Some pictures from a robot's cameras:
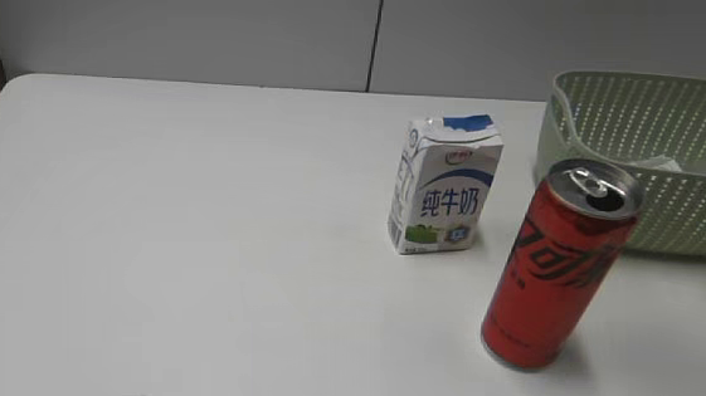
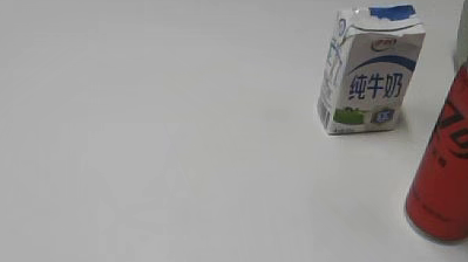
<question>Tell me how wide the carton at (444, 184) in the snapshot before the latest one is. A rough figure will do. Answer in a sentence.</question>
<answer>It's about 69 mm across.</answer>
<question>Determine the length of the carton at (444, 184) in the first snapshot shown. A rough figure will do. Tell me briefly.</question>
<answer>Roughly 107 mm.</answer>
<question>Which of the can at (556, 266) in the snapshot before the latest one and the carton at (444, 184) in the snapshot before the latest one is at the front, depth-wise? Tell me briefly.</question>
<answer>The can.</answer>
